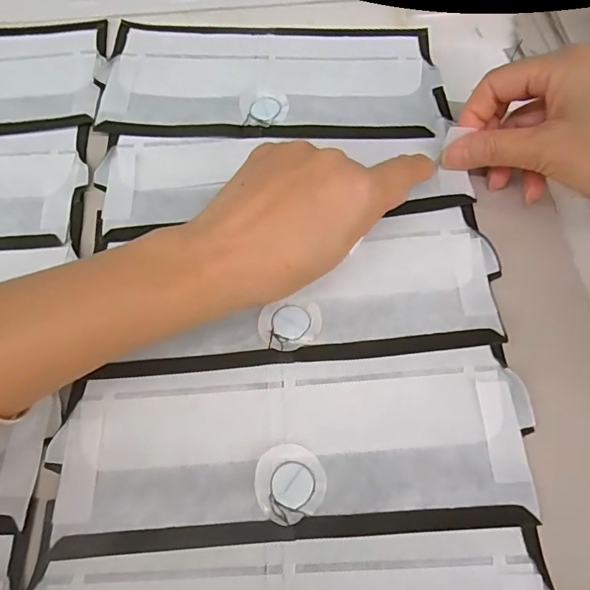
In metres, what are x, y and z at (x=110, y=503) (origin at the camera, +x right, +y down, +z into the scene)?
(-0.091, 0.103, 0.225)

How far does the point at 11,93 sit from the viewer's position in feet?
1.08

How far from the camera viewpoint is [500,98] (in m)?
0.27

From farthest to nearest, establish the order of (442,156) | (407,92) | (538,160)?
(407,92)
(442,156)
(538,160)

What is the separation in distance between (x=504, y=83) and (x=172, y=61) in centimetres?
23.0

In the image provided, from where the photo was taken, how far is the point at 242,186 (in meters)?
0.23

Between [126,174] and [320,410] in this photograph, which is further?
[126,174]

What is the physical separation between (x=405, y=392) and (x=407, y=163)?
0.12m

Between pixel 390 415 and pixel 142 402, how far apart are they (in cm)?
13.3

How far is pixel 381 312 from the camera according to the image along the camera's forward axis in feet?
0.86

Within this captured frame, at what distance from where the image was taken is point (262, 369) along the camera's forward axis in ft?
0.83

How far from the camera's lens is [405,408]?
241mm

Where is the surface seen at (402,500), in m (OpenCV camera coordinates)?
(0.053, 0.101, 0.223)

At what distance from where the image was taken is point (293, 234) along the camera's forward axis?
0.713 feet

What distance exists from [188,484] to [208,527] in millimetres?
23

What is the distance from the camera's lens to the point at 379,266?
0.27 meters

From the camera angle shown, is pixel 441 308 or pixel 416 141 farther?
pixel 416 141

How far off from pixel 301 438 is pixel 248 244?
105 mm

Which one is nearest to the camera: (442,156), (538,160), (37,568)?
(37,568)

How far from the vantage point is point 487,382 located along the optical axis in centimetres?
24.4

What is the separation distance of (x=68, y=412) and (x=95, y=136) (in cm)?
18.7

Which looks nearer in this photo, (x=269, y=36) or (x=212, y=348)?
(x=212, y=348)

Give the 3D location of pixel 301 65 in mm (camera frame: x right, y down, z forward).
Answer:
(4, -169, 335)
